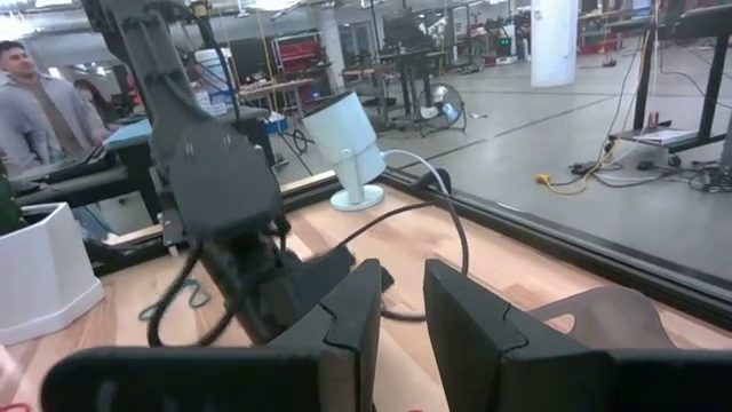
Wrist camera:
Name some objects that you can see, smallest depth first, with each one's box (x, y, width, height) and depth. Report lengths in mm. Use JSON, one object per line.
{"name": "white plastic container", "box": [0, 204, 104, 142], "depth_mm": 458}
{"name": "white desk lamp", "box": [303, 93, 84, 119], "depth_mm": 626}
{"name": "yellow extension cord", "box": [535, 38, 112, 159], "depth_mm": 2863}
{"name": "silver floor fan", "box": [415, 84, 53, 53], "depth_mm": 4640}

